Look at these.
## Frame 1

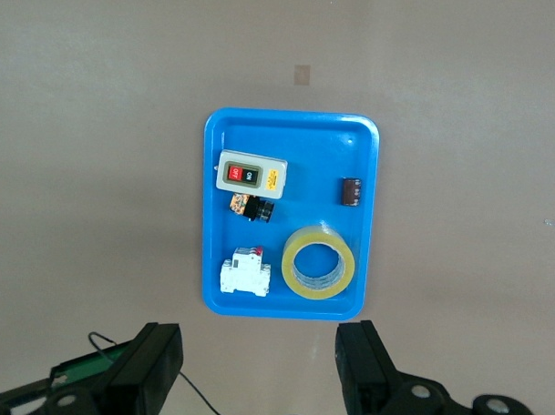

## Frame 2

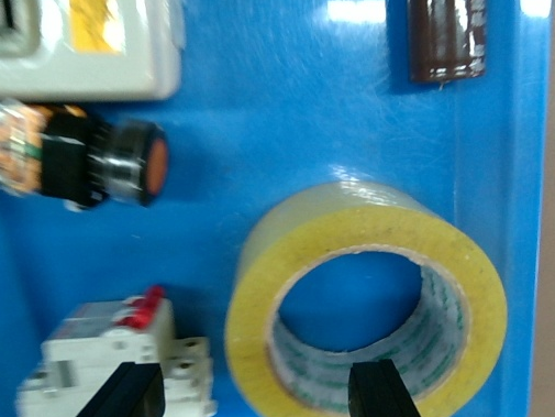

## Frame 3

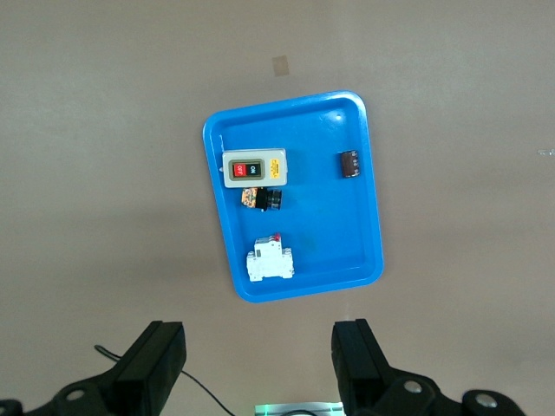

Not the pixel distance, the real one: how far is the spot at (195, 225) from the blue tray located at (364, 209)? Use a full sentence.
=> The direct distance between the spot at (195, 225) and the blue tray located at (364, 209) works out to 299 mm.
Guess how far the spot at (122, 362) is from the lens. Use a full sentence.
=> The z-distance from the camera to the spot at (122, 362) is 145 mm.
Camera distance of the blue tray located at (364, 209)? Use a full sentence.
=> The estimated depth of the blue tray located at (364, 209) from the camera is 581 mm.
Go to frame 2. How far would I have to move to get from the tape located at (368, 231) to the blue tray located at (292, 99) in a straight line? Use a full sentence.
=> The estimated distance from the blue tray located at (292, 99) to the tape located at (368, 231) is 72 mm.
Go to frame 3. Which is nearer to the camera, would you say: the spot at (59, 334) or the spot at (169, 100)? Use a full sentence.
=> Of the spot at (169, 100) and the spot at (59, 334), the one nearer the lens is the spot at (169, 100).
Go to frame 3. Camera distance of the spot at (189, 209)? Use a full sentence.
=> Along the camera's viewing axis, the spot at (189, 209) is 593 mm out.
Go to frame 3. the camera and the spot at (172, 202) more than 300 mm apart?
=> Yes.
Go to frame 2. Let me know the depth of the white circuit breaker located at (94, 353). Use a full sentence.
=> The distance from the camera to the white circuit breaker located at (94, 353) is 179 mm.
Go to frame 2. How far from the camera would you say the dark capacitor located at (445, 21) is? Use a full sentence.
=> From where the picture was taken, the dark capacitor located at (445, 21) is about 161 mm away.
